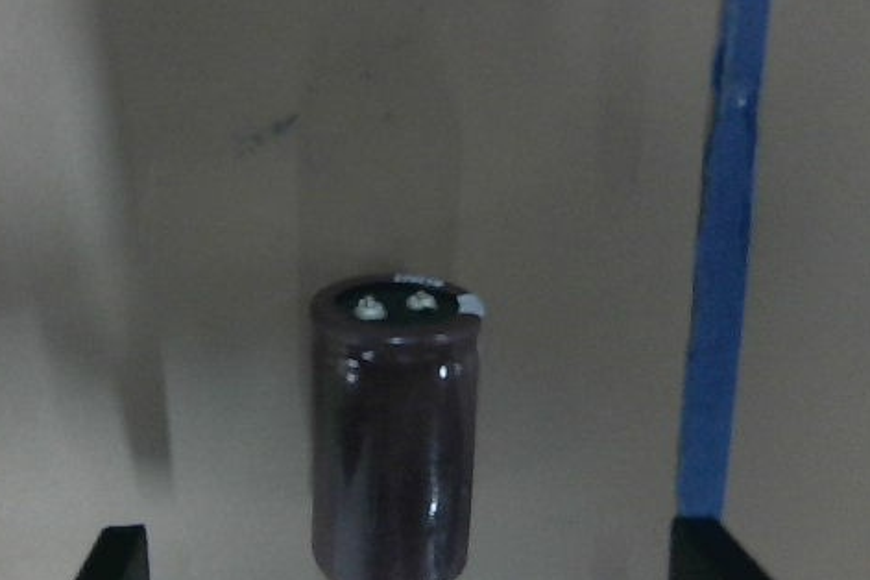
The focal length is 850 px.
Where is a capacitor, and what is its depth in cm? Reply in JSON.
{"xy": [394, 335], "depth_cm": 14.0}
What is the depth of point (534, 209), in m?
0.161
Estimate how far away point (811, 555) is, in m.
0.187
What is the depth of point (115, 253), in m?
0.159
